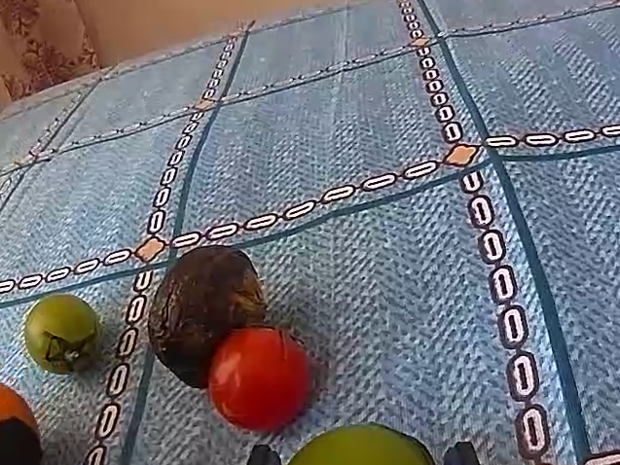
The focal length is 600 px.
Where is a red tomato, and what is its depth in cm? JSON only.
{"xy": [259, 377], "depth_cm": 15.0}
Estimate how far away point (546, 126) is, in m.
0.219
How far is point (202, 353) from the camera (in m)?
0.157
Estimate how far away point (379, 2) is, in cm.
39.3
